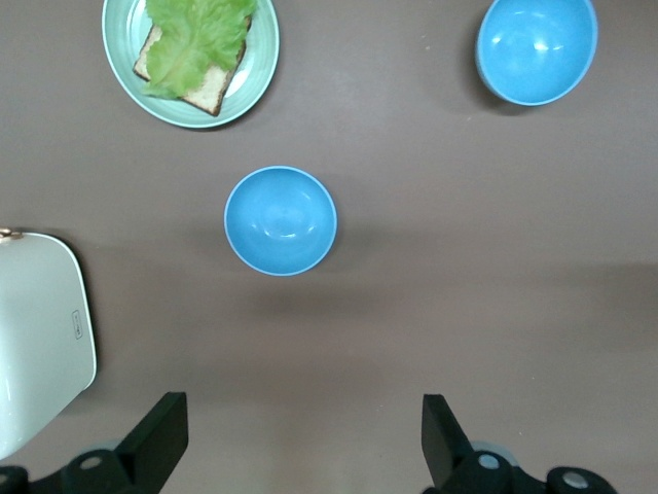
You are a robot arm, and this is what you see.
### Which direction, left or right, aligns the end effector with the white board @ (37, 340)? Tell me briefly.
Left, that's it.

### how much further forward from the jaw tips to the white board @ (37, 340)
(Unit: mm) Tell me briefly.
Approx. 268 mm.

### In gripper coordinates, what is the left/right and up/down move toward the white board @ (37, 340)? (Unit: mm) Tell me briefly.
Move 316 mm left and 60 mm down.

